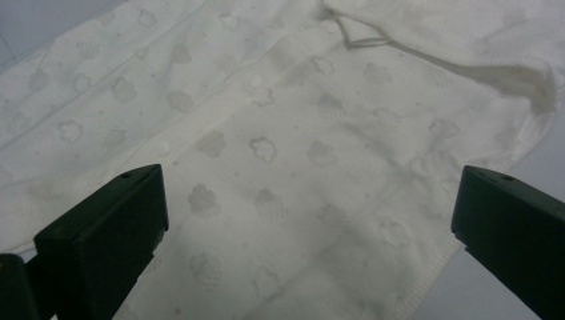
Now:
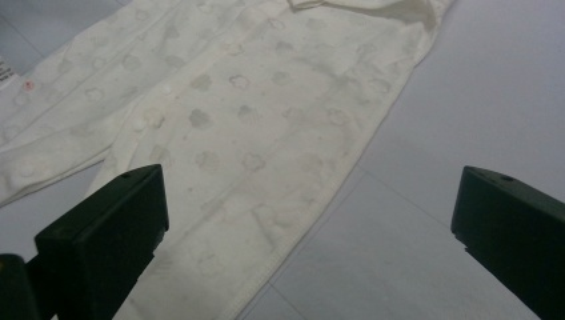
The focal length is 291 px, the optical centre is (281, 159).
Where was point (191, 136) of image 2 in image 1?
[187, 226]
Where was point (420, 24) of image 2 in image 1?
[526, 102]
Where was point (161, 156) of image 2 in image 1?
hidden
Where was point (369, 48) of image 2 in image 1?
[448, 127]
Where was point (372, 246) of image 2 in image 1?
out of view
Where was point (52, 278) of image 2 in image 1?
on the gripper
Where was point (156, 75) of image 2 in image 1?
[153, 118]
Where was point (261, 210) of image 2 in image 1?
out of view
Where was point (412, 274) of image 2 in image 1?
out of view
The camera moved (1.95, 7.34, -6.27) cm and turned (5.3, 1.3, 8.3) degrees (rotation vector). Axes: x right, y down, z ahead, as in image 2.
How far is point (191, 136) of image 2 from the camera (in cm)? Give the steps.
Match in image 1: (187, 226)
Lens distortion: small
Without the rotation = (187, 226) rotated by (-5.3, -1.3, -8.3) degrees = (190, 270)
Shift in y = 270 - 136 = 134 px
Pixels from centre = 270 - 159 = 111 px
Depth = (focal length * move down - pixels from centre * move ahead) / shift = (291 * 7.34 - 111 * (-6.27)) / 134 = (2135.94 - (-695.97)) / 134 = 2831.91 / 134 = 21.1 cm
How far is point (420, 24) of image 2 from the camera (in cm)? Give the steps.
Match in image 1: (526, 102)
Lens distortion: small
Without the rotation = (526, 102) rotated by (-5.3, -1.3, -8.3) degrees = (502, 97)
Shift in x = 502 - 420 = 82 px
Pixels from centre = 502 - 281 = 221 px
Depth = (focal length * move right - pixels from centre * move ahead) / shift = (291 * 1.95 - 221 * (-6.27)) / 82 = (567.45 - (-1385.67)) / 82 = 1953.12 / 82 = 23.8 cm
